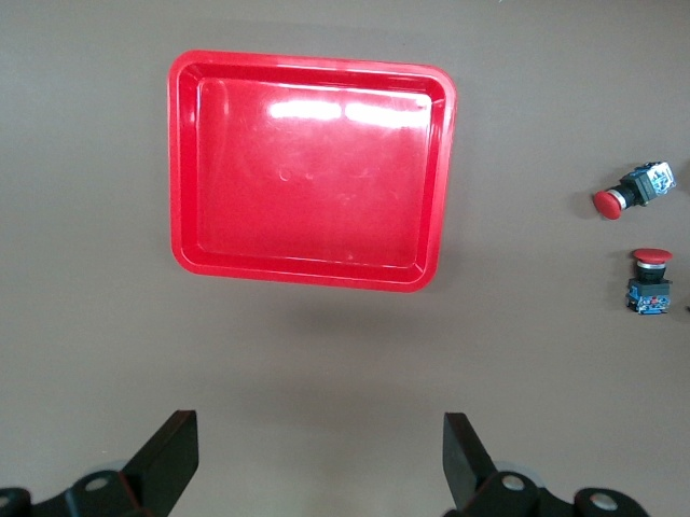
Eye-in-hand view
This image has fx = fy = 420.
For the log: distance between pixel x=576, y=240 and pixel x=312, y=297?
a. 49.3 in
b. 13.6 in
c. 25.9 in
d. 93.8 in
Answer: b. 13.6 in
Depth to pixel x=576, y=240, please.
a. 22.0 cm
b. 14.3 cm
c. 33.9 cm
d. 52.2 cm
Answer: d. 52.2 cm
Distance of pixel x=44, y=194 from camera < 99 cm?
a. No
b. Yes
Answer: b. Yes
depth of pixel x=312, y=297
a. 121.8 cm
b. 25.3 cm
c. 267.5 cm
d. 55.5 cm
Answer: d. 55.5 cm
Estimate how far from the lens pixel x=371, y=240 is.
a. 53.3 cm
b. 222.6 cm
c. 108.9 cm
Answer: a. 53.3 cm
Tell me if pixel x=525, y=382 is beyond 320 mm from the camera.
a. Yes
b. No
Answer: a. Yes
